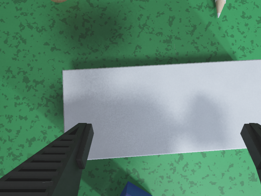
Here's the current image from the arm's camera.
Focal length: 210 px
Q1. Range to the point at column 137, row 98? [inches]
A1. 5.9 in

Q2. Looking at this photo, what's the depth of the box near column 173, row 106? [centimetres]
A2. 14.7 cm

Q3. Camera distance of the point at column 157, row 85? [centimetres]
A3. 14.9 cm

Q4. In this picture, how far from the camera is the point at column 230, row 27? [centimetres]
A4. 20.3 cm

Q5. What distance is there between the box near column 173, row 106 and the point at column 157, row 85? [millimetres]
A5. 18 mm

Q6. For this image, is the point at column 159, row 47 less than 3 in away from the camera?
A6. no

